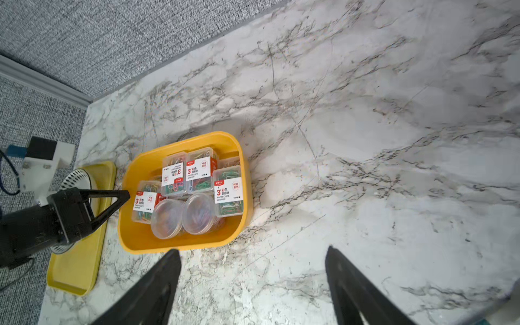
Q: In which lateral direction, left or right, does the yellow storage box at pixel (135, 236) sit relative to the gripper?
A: To reach the yellow storage box at pixel (135, 236), the hand has to go left.
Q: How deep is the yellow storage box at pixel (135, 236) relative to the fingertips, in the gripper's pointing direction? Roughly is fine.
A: In the gripper's forward direction, the gap from the tips to the yellow storage box at pixel (135, 236) measures 16 centimeters.
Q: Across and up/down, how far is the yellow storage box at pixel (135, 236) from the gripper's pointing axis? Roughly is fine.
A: Aligning the claw with the yellow storage box at pixel (135, 236) in the end effector's frame takes 21 centimeters to the left and 17 centimeters down.
